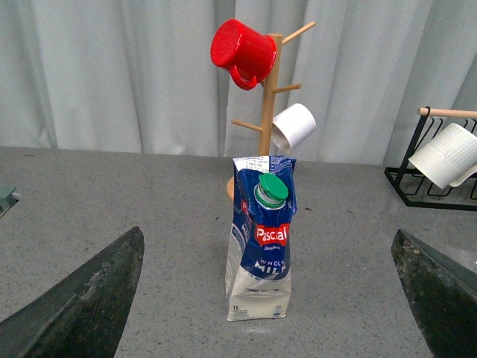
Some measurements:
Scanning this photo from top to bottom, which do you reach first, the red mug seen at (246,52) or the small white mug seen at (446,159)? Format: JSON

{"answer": "the red mug"}

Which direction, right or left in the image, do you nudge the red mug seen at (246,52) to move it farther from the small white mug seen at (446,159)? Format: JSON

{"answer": "left"}

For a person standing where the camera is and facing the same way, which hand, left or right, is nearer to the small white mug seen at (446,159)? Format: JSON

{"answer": "right"}

